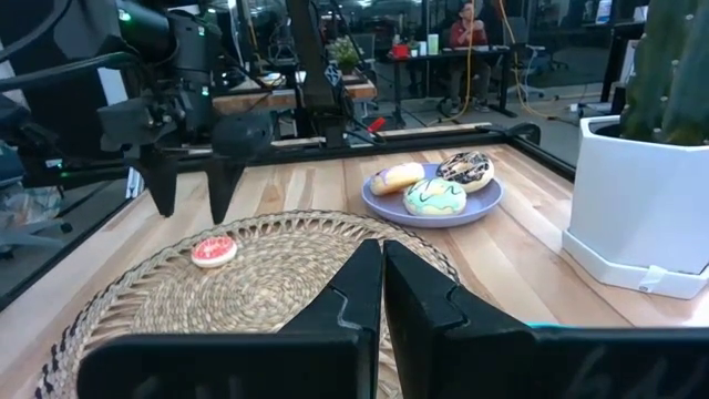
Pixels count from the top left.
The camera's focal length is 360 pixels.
the purple plate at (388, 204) along-axis offset from the jaw tips	38.3 centimetres
